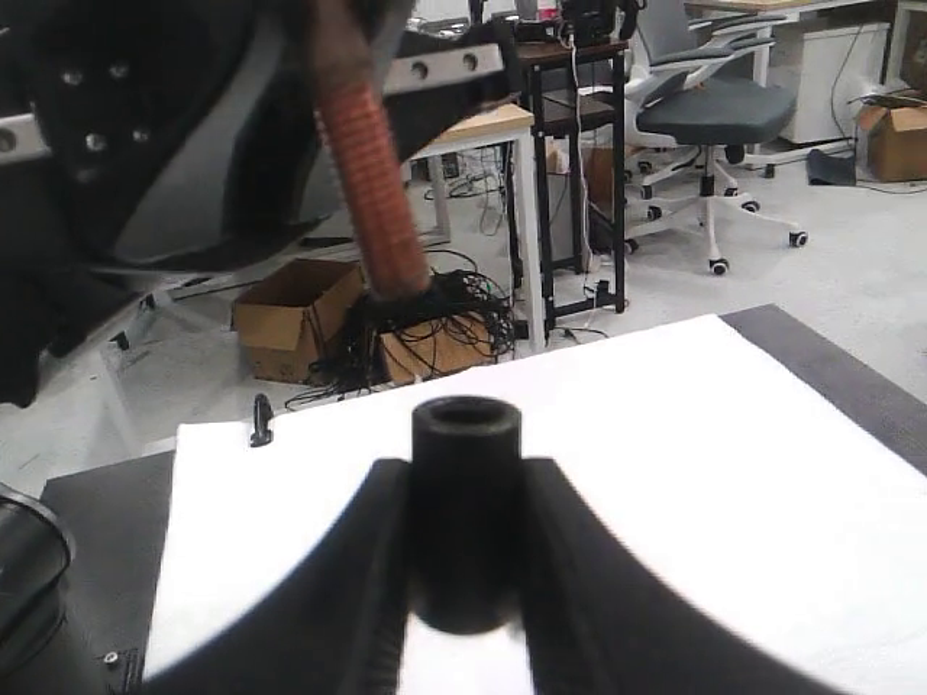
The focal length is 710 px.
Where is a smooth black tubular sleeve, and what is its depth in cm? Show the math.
Location: (464, 436)
Edge pixels: (464, 396), (464, 634)
Apparent size = 634 - 396 = 238 px
Physical size ≈ 3.6 cm
Distance from the camera = focal length × physical size / apparent size = 710 × 3.6 / 238 = 10.7 cm
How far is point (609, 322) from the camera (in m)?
2.235
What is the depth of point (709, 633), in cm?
7.0
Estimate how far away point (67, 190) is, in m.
0.132
